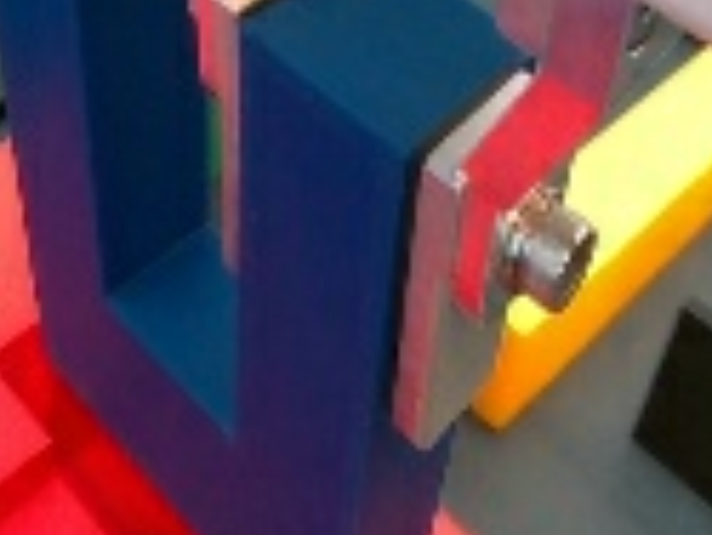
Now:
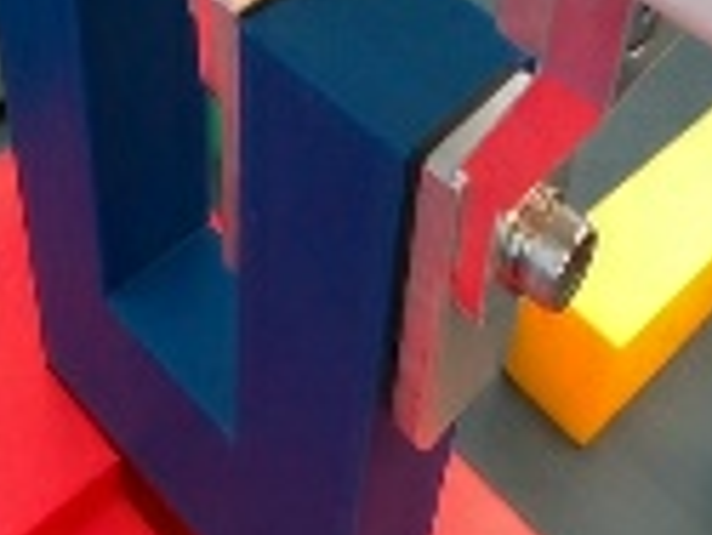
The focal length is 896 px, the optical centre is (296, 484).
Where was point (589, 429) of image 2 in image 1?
[504, 415]
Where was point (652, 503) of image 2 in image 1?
[561, 482]
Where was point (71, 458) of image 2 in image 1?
[8, 441]
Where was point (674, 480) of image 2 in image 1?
[583, 461]
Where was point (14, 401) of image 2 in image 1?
out of view
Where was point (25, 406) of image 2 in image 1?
out of view
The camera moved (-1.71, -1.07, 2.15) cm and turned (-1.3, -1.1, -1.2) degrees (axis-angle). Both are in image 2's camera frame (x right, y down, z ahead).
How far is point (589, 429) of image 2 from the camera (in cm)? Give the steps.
Same point in image 1: (504, 415)
Lens distortion: small, but non-square pixels can throw off triangulation
Depth: about 29.6 cm
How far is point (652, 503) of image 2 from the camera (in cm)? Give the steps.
Same point in image 1: (561, 482)
Lens distortion: small
Corrected for the turn = (561, 482) rotated by (1.3, 1.1, 1.2) degrees = (580, 467)
Shift in x = 580 - 652 = -72 px
Pixels from centre = 580 - 296 = 284 px
Depth = (focal length * move right - pixels from centre * move ahead) / shift = (896 * (-1.71) - 284 * 2.15) / (-72) = (-1532.16 - 610.6) / (-72) = -2142.76 / (-72) = 29.8 cm
